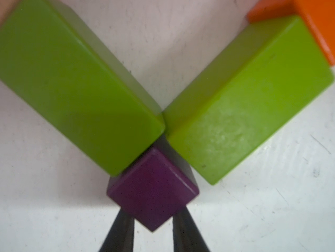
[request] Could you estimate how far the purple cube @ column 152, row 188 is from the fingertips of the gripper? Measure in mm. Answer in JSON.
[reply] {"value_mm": 26}
